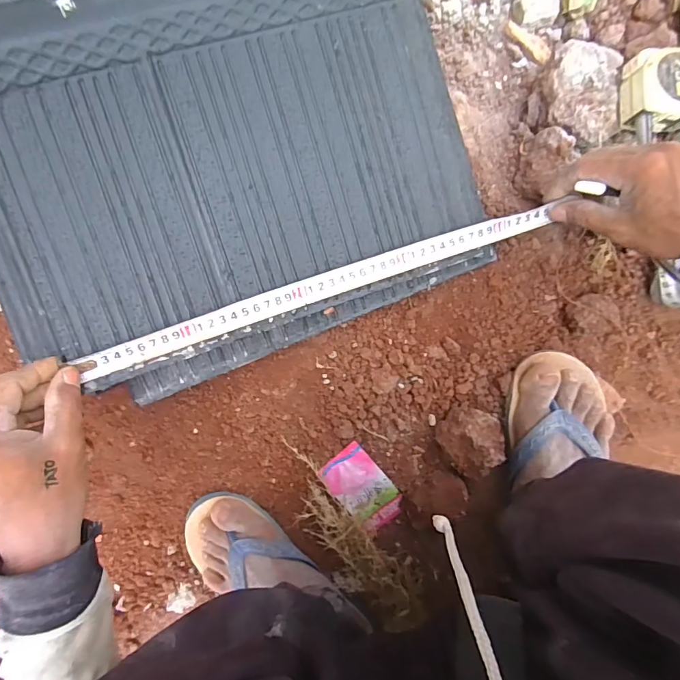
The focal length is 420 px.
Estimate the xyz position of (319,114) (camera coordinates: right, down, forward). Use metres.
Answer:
(-0.019, -0.195, 0.351)

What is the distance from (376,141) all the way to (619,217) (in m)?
0.211

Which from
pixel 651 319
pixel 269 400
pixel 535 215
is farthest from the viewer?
pixel 651 319

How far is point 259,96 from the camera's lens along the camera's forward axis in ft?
1.094

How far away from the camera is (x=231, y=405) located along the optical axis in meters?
0.458

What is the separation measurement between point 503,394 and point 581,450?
87 mm

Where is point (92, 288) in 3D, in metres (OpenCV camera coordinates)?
(-0.198, -0.041, 0.312)

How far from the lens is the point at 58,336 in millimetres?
310

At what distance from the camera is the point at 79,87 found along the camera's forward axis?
291 mm

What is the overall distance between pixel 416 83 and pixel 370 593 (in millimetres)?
526

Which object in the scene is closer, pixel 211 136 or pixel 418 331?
pixel 211 136

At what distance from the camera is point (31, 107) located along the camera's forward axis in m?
0.283

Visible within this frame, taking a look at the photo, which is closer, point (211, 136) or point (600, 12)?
point (211, 136)

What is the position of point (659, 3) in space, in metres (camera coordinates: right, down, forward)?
(0.344, -0.369, 0.483)

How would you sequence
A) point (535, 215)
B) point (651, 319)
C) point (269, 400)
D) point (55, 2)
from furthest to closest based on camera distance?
point (651, 319) → point (269, 400) → point (535, 215) → point (55, 2)

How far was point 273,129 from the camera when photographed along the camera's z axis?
341mm

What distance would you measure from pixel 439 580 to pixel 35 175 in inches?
20.83

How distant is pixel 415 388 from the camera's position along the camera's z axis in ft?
1.680

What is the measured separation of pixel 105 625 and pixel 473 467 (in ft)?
1.191

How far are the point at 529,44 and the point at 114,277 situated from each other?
0.503 meters

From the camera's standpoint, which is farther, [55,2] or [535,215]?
[535,215]

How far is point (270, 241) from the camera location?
35.2 centimetres

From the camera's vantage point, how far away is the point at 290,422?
491 mm
